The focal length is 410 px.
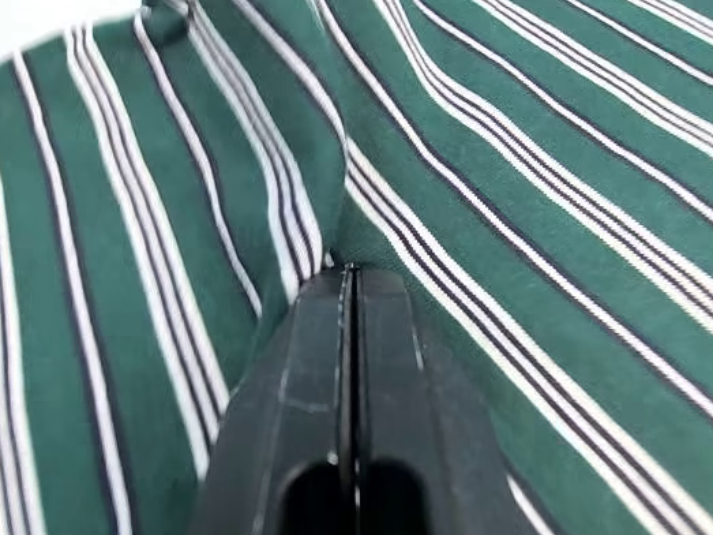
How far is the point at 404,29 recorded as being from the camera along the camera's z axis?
0.123 m

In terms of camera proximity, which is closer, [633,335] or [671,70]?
[633,335]

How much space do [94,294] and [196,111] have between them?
0.181ft

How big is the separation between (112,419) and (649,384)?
0.108m

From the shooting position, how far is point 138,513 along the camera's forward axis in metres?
0.078

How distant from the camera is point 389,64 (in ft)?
0.380

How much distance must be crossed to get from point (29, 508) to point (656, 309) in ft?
0.441

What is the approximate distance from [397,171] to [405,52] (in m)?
0.040

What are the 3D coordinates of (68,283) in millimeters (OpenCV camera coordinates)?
(-68, 4, 96)

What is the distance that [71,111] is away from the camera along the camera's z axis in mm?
116

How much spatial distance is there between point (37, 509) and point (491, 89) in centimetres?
14.6

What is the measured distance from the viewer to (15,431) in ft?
0.276

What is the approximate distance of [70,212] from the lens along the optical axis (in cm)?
10.3

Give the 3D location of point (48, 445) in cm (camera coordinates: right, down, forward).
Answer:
(-6.3, 3.6, 8.3)

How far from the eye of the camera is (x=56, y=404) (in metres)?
0.085

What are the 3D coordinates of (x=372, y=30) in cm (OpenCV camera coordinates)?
(0.5, -6.8, 11.9)

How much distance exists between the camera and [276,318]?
87mm

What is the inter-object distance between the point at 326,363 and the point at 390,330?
1.2cm

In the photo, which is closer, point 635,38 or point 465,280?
point 465,280

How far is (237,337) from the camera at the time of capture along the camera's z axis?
90 millimetres

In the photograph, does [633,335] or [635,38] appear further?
[635,38]
